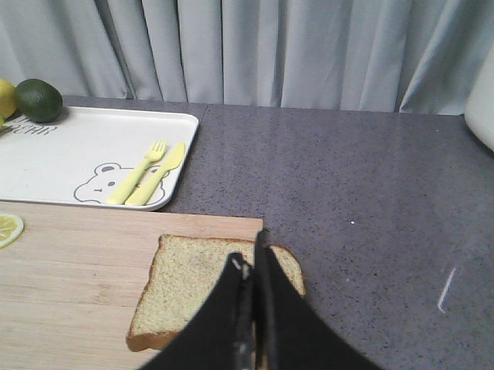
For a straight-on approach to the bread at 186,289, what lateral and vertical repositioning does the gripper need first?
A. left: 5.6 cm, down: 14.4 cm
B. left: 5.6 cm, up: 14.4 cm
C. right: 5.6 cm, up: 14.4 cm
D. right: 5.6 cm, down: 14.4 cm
A
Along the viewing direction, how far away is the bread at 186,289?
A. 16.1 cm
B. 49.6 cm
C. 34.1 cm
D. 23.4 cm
C
